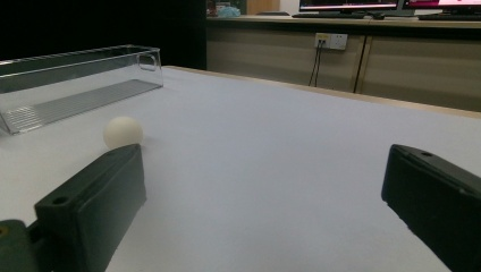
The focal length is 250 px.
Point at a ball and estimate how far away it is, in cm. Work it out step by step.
Position in the image: (123, 132)
Edge pixels: (104, 135), (141, 127)
Span in the image = √((141 − 104)² + (135 − 127)²) = 38 px
Actual span ≈ 3.8 cm
Distance from the camera = focal length × actual span ÷ span in the image = 250 × 3.8 ÷ 38 = 25.0 cm
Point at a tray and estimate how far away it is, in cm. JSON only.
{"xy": [73, 85], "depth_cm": 35.2}
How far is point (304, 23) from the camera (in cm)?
145.0
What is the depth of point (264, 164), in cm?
25.4
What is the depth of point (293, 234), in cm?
17.7
